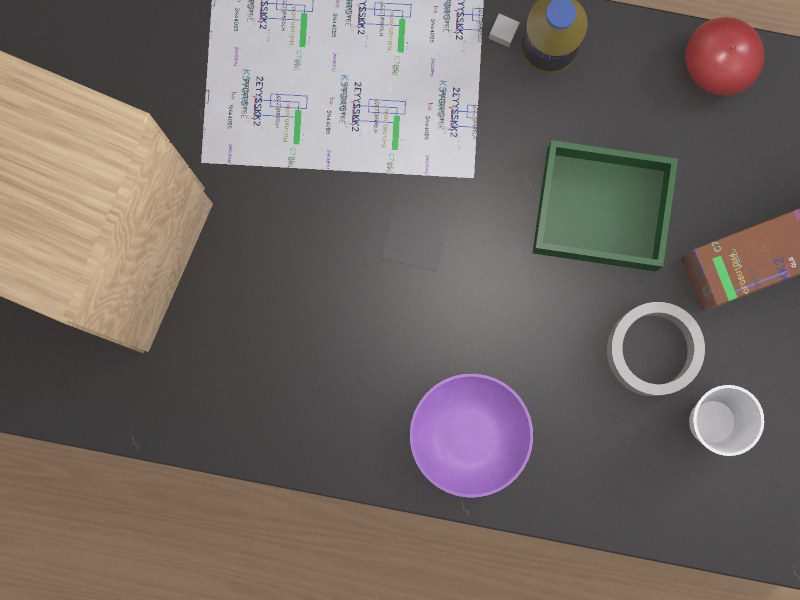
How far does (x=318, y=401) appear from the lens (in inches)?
81.37

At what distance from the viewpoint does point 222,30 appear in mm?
2098

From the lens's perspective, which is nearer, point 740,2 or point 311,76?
point 311,76

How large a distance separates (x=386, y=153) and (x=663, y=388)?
0.392 metres

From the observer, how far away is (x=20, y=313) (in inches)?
81.67

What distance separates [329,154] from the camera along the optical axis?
2.087m

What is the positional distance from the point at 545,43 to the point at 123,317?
1.710 feet

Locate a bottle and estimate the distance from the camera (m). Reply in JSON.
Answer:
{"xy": [553, 35], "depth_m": 1.962}

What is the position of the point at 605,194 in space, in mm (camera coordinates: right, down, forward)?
(223, -114, 2081)

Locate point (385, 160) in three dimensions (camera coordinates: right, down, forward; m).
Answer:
(-0.016, -0.152, 2.087)

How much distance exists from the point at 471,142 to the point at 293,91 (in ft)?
0.662

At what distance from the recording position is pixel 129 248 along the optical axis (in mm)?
1707

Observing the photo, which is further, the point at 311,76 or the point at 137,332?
the point at 311,76

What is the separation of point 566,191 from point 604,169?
48 millimetres

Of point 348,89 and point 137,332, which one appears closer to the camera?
point 137,332

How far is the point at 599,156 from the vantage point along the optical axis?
205.0 centimetres

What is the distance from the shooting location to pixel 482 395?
2.057 m

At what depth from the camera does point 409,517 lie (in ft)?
9.392
